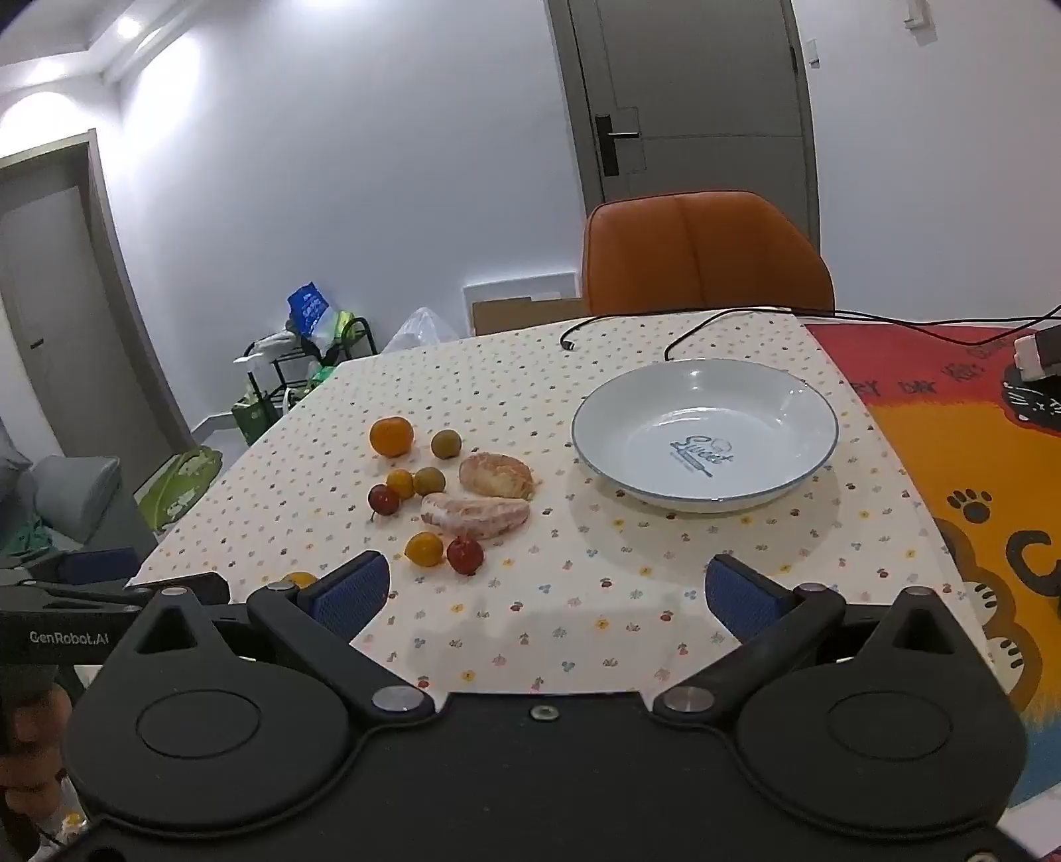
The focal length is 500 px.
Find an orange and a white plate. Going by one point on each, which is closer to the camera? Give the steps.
Orange: at (392, 435), depth ≈ 45.8 cm
White plate: at (694, 435), depth ≈ 40.7 cm
Comparison: 40.7 < 45.8
Closer to the camera: white plate
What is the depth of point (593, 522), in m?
0.346
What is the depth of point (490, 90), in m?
1.489
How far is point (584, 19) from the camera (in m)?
1.291
